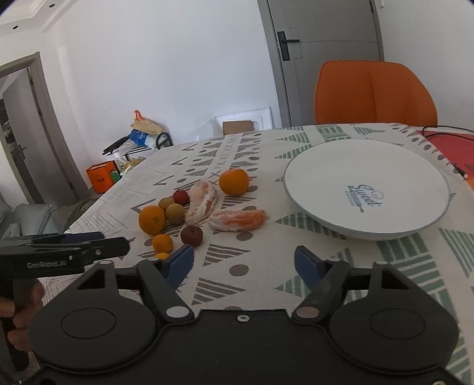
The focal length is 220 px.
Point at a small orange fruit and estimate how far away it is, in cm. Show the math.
Location: (234, 181)
Edges: (219, 182), (249, 182)
Span in pixels = 249 - 219 = 30 px
Real span ≈ 4.3 cm
Depth = focal length * real span / span in pixels = 220 * 4.3 / 30 = 31.5 cm
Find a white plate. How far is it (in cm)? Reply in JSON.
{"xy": [372, 190], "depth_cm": 24.8}
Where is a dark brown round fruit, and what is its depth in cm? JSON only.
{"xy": [191, 234], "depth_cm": 23.7}
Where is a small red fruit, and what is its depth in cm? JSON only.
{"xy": [180, 197], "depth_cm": 31.0}
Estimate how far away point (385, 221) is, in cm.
20.0
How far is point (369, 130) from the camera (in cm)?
41.5
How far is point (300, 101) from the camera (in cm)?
153.3
